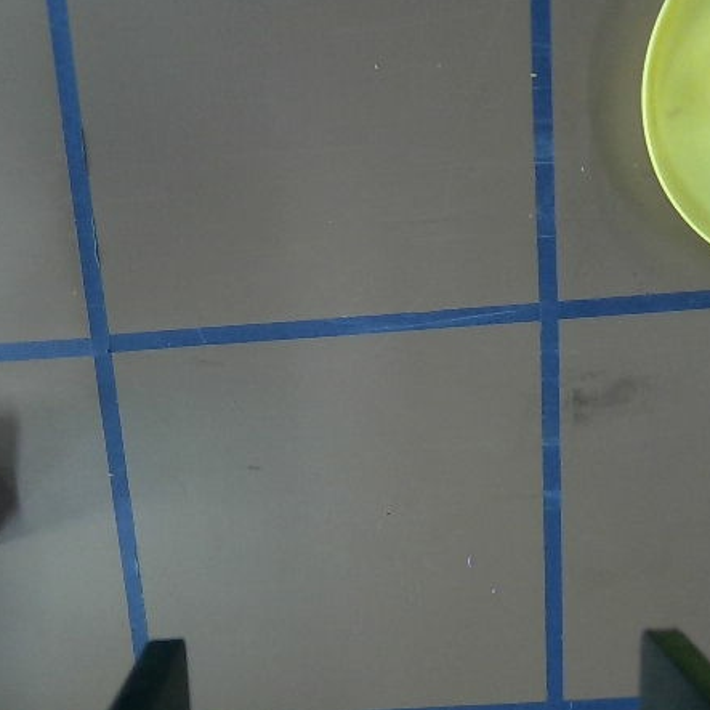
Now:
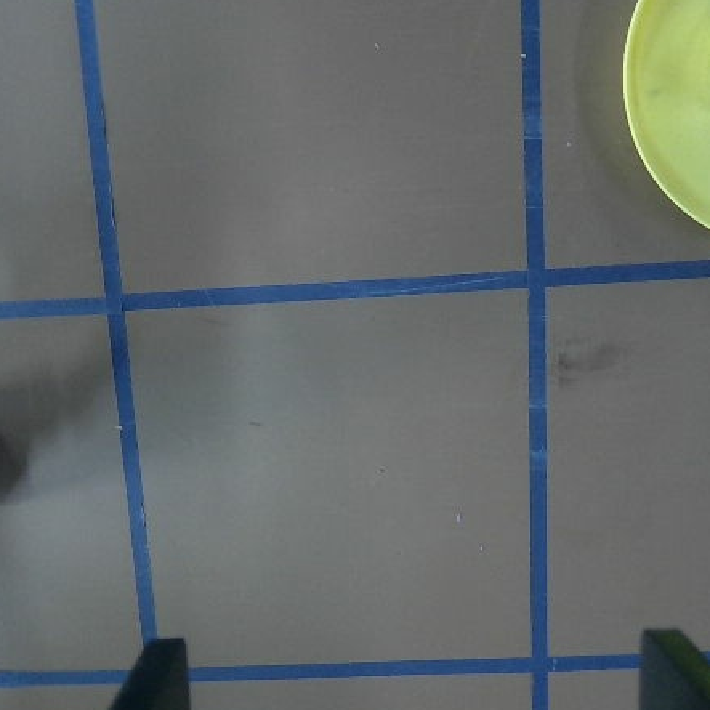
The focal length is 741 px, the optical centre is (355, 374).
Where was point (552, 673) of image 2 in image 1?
out of view
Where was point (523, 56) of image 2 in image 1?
[533, 76]
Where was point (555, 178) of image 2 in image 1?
[568, 205]
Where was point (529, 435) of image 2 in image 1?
[543, 474]
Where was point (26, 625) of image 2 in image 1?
[17, 680]
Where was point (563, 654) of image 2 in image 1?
[580, 697]
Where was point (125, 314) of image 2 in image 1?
[112, 356]
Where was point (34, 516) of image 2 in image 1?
[22, 568]
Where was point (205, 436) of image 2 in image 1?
[201, 482]
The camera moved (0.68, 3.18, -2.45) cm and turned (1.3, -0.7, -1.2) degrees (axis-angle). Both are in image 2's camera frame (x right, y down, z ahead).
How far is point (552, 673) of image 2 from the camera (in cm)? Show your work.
Same point in image 1: out of view, so can't triangulate
Depth by eye ≈ 46.5 cm
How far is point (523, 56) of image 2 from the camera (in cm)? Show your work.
Same point in image 1: (533, 76)
Lens distortion: small
Without the rotation = (533, 76) rotated by (-1.3, 0.7, 1.2) degrees = (547, 98)
Disparity in y = 98 - 56 = 42 px
Pixels from centre = 98 - 374 = -276 px
Depth = (focal length × move down - pixels from centre × move ahead) / disparity = (741 × 3.18 - (-276) × (-2.45)) / 42 = (2356.38 - 676.2) / 42 = 1680.18 / 42 = 40.0 cm
